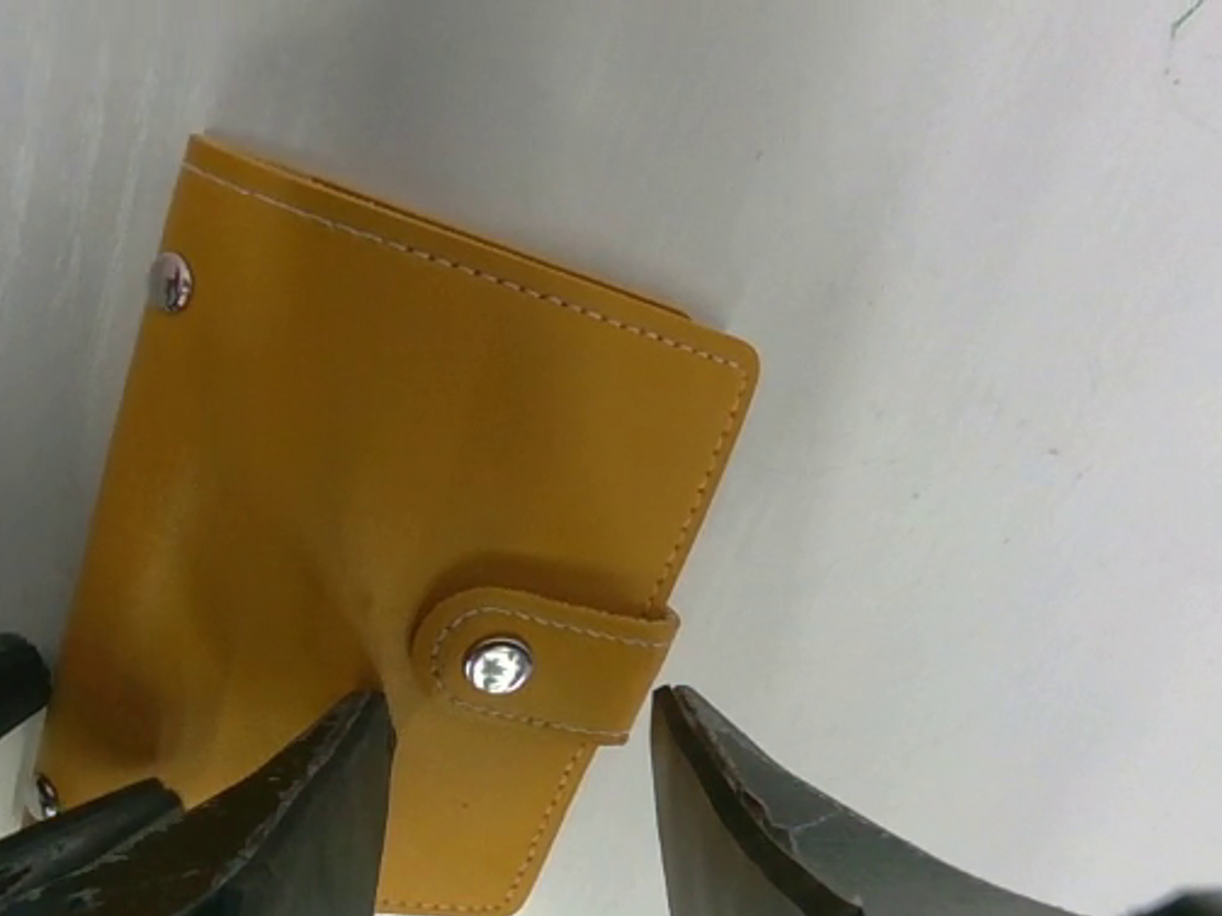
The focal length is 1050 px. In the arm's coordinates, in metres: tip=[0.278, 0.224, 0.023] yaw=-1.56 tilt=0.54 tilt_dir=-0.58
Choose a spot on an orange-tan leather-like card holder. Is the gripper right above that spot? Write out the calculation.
Orange-tan leather-like card holder: pixel (428, 423)
Where the gripper would land: (509, 694)
Offset right in the image ≈ -0.010 m
Offset up in the image ≈ 0.040 m
Image right, in the arm's axes = (cos(yaw), sin(yaw)) = (cos(-1.56), sin(-1.56)) = (0.011, -1.000)
Image up, in the arm's axes = (-sin(yaw), cos(yaw)) = (1.000, 0.011)
Move = offset right * image right + offset up * image up = -0.010 * (0.011, -1.000) + 0.040 * (1.000, 0.011) = (0.040, 0.010) m
Target = tip + move = (0.278, 0.224) + (0.040, 0.010) = (0.318, 0.234) m
Length of the move = sqrt(0.040^2 + 0.010^2) = 0.041 m
Lined up (within 0.02 m)? 0.041 >= 0.02, so no
